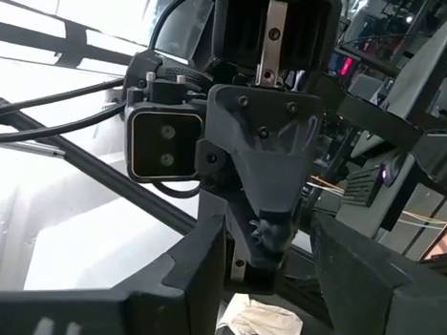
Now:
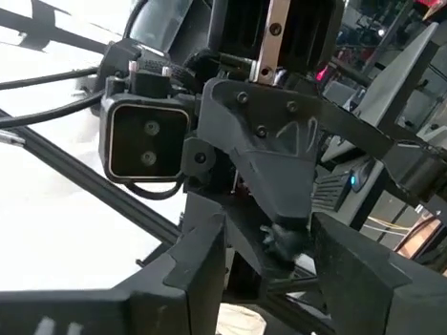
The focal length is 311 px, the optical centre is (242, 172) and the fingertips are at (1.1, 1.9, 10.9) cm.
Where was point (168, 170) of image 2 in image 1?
[186, 170]
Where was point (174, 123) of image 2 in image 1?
[189, 126]
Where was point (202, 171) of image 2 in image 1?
[214, 170]
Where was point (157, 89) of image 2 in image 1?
[172, 96]
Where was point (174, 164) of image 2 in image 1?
[190, 164]
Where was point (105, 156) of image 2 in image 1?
[128, 159]
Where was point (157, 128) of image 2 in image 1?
[173, 132]
